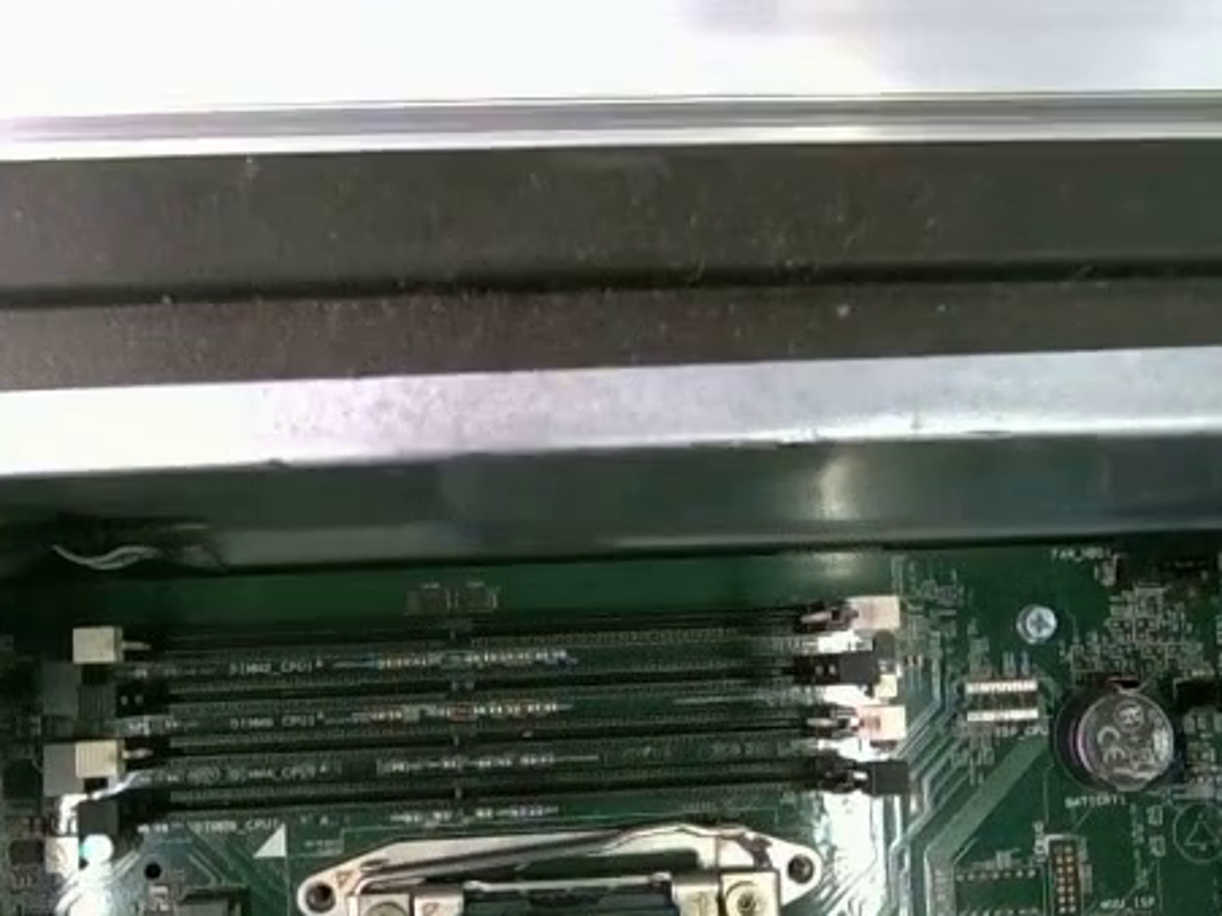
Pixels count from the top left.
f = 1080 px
Along the viewing direction, how far away is the round coin battery at [1114, 741]? Roughly is fine. 8 in.
How wide is the round coin battery at [1114, 741] where the fingers would close on it? Roughly is fine. 1 in.
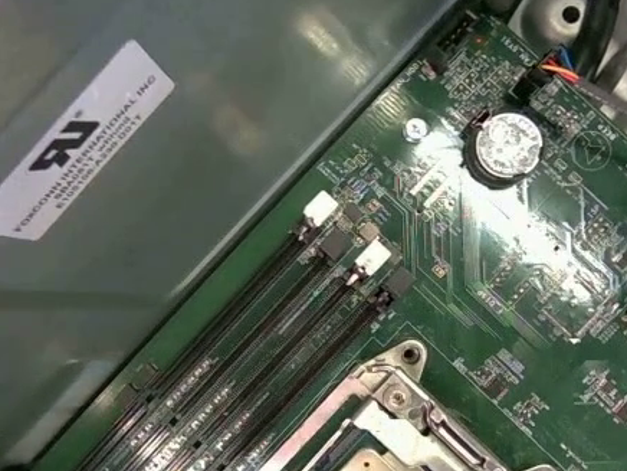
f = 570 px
Along the viewing direction, how far away is the coin battery at [509, 141]? Roughly is fine. 7 in.
How wide is the coin battery at [509, 141] where the fingers would close on it? Roughly is fine. 1 in.
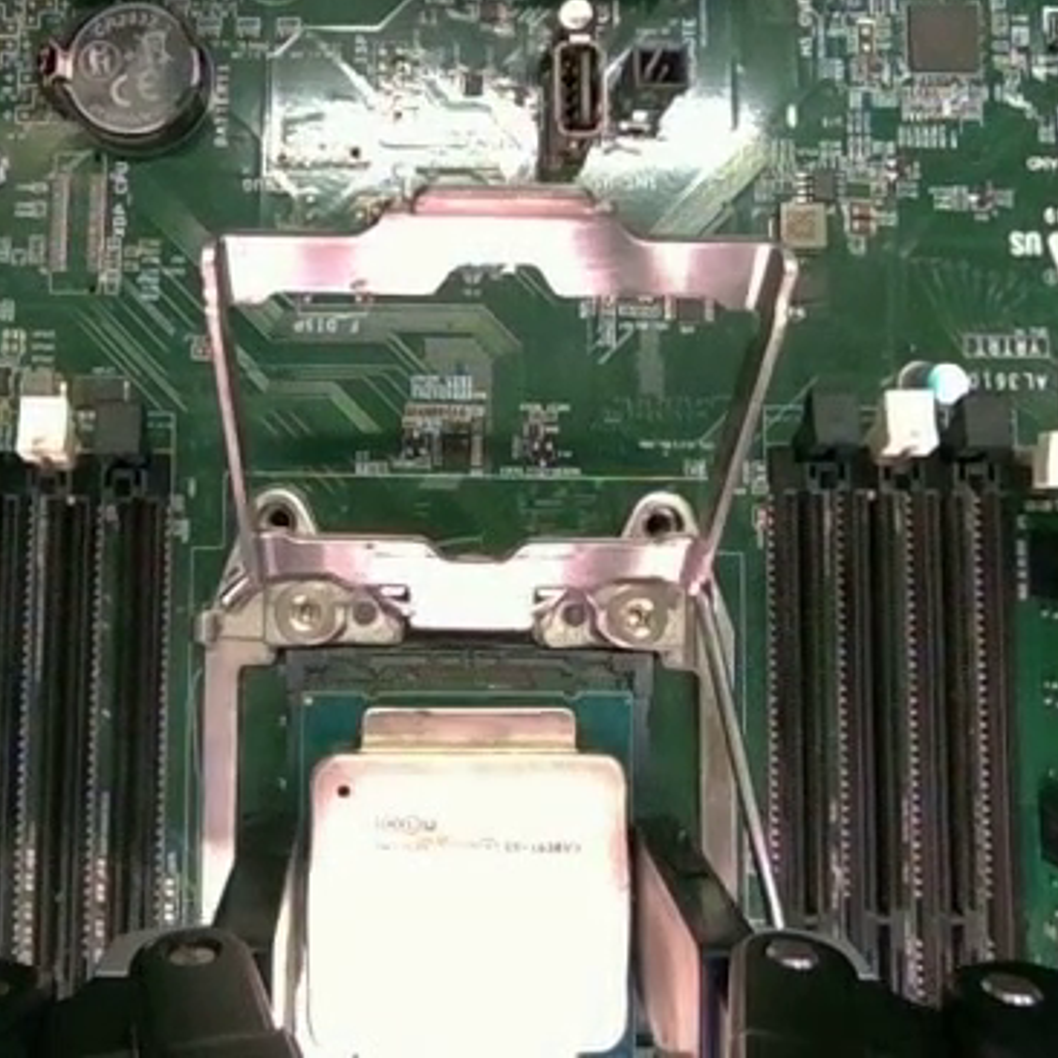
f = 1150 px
Along the viewing direction, how far away is the coin battery at [137, 70]? Roughly is fine. 7 in.
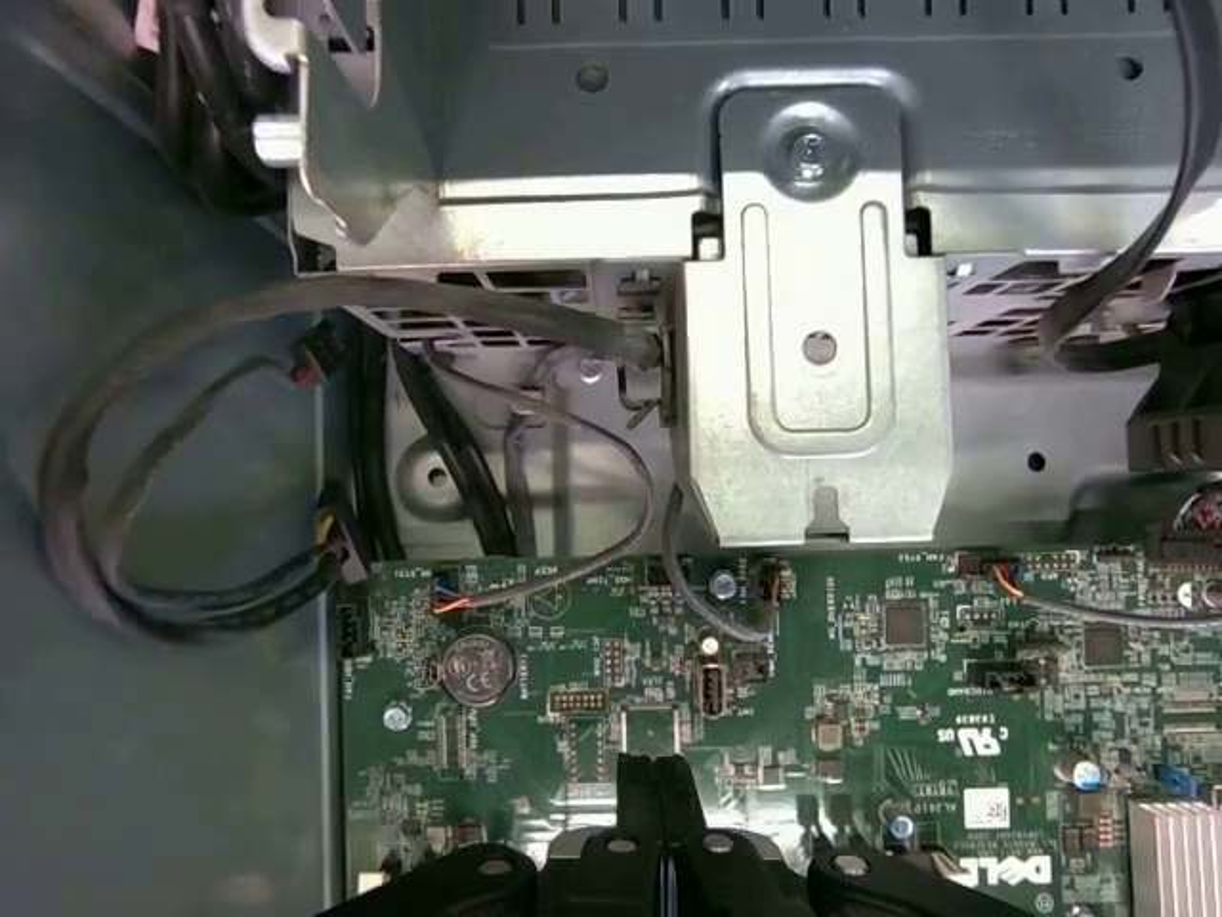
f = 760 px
Along the viewing direction, how far away is the coin battery at [474, 665]? Roughly is fine. 8 in.
